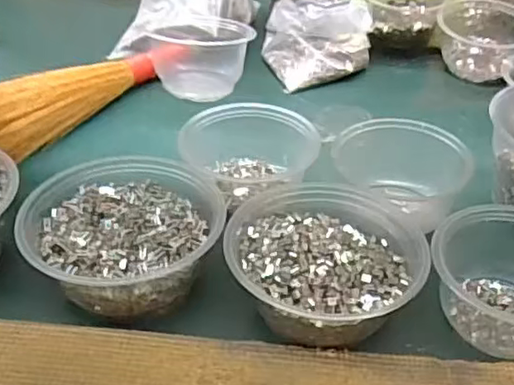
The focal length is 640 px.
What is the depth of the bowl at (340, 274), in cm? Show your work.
Edge pixels: (224, 259), (431, 259)
Actual span ≈ 14.8 cm
Span in the image = 431 − 224 = 207 px
Depth = focal length × actual span ÷ span in the image = 640 × 14.8 ÷ 207 = 45.8 cm
